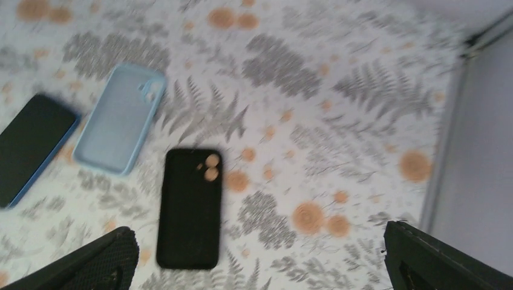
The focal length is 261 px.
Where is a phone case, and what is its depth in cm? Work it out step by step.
Location: (119, 119)
Edges: (98, 170), (143, 66)
Size in the image = √((143 - 98)² + (170 - 66)²) = 113 px
True size ≈ 15.7 cm
Depth = focal length · true size / size in the image = 261 · 15.7 / 113 = 36.3 cm
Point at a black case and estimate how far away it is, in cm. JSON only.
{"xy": [189, 208], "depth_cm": 33.2}
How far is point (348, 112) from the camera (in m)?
0.38
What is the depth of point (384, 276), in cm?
33.2
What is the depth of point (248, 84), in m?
0.38
